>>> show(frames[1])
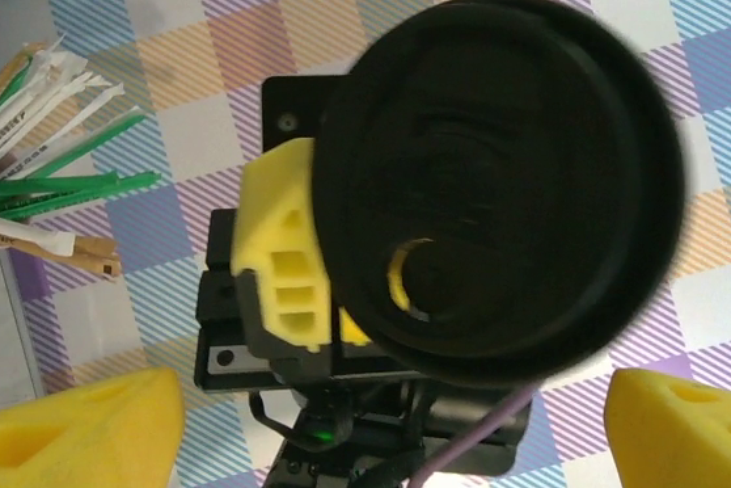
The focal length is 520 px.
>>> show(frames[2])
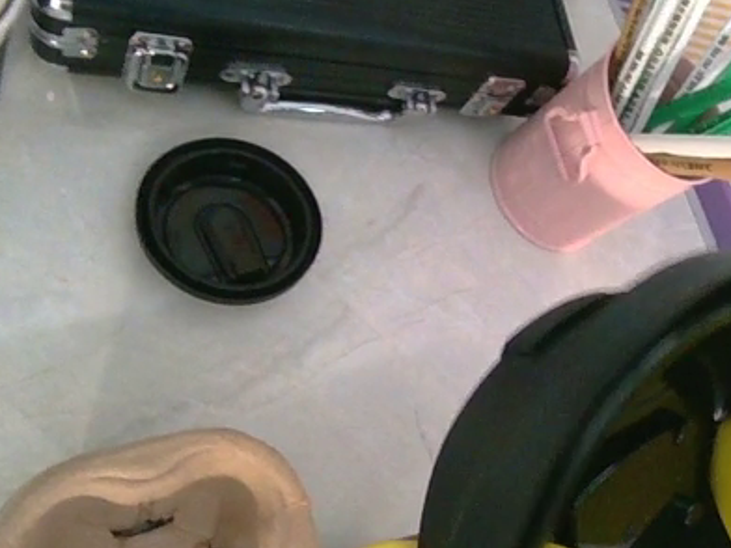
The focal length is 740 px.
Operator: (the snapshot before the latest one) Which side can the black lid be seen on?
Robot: right
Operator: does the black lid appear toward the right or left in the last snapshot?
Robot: left
